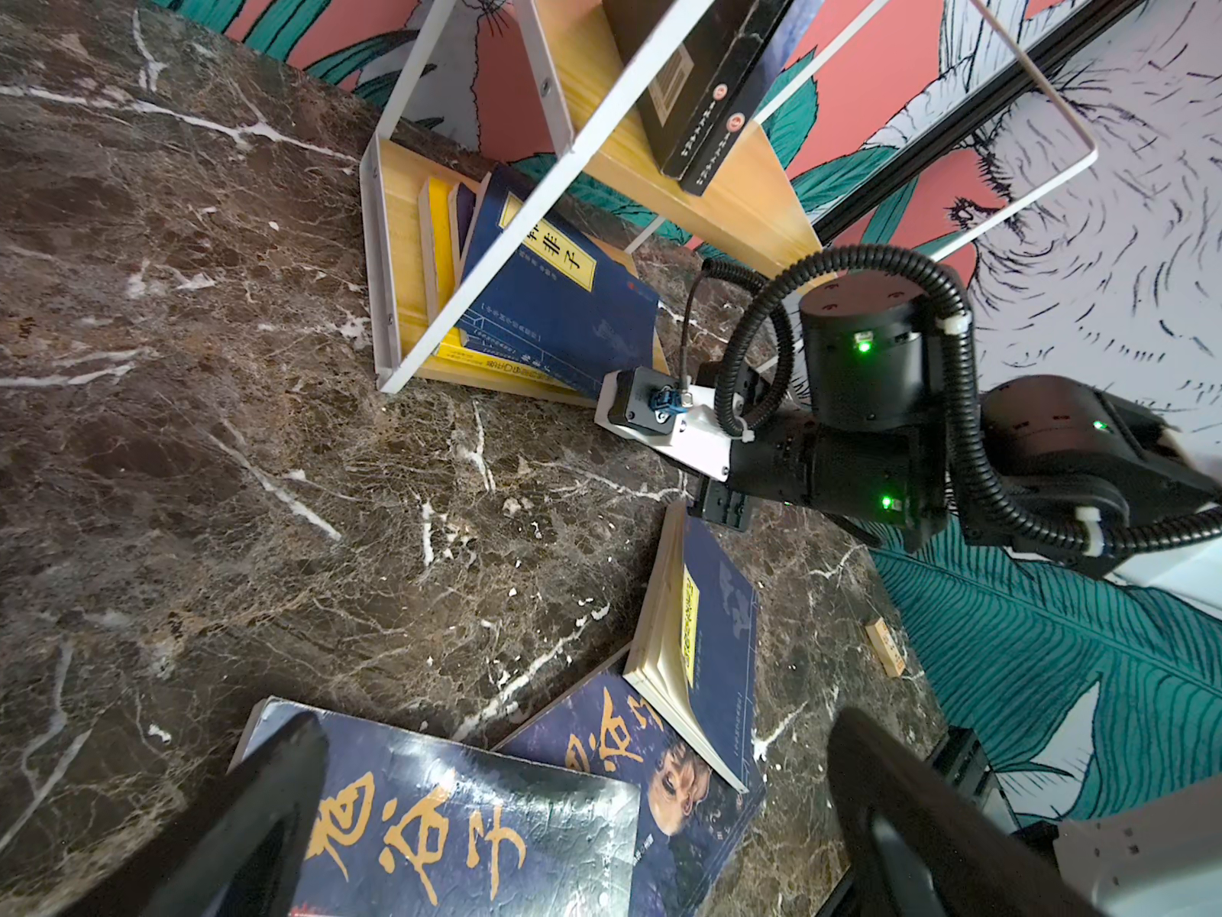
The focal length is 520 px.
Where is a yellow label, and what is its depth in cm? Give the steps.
Pixel: (692, 590)
Edges: (688, 684), (691, 578)
Apparent size = √((691 - 688)² + (684 - 578)²) = 106 px
Real size ≈ 8.5 cm
Depth = focal length · real size / apparent size = 520 · 8.5 / 106 = 41.7 cm
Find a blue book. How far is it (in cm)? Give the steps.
Pixel: (600, 733)
Edges: (569, 691), (718, 874)
Apparent size = √((718 - 569)² + (874 - 691)²) = 236 px
Real size ≈ 16.1 cm
Depth = focal length · real size / apparent size = 520 · 16.1 / 236 = 35.5 cm
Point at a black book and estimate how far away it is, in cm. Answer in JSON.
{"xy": [692, 87], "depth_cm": 23.5}
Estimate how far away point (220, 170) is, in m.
0.346
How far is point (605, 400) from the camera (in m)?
0.311
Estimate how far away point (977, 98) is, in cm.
71.6
